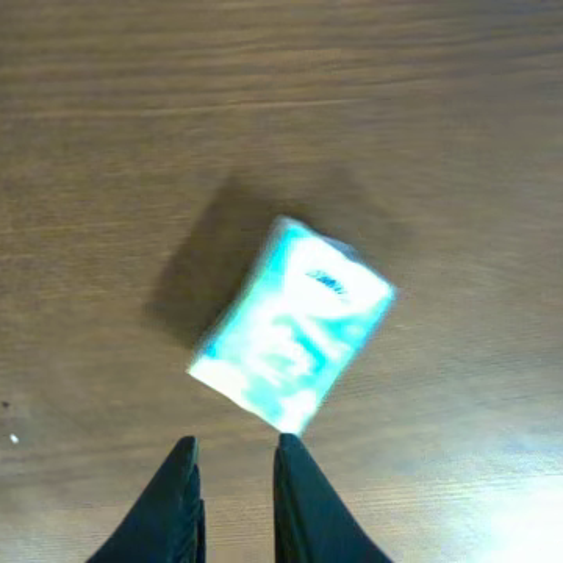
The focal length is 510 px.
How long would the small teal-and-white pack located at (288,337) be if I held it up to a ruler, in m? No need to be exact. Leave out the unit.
0.08

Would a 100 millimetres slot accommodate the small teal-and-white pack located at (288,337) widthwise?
yes

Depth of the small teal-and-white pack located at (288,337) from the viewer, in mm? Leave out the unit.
202

